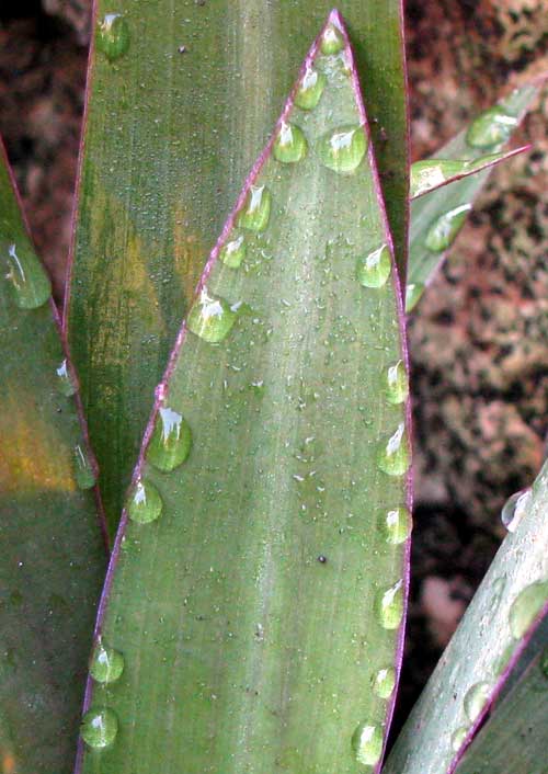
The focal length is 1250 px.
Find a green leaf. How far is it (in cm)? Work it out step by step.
Position in the image: (460, 193)
Endpoints: (406, 309), (526, 86)
Span in pixels = sqrt((526 - 406)**2 + (309 - 86)**2) = 253 px
Physical span ~ 2.1 cm
Distance from the camera = focal length * physical span / span in pixels = 1250 * 2.1 / 253 = 10.4 cm
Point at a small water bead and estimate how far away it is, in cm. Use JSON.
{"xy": [27, 279], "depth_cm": 8.0}
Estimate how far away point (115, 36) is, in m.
0.085
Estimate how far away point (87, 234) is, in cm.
8.9
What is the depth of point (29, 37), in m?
0.126
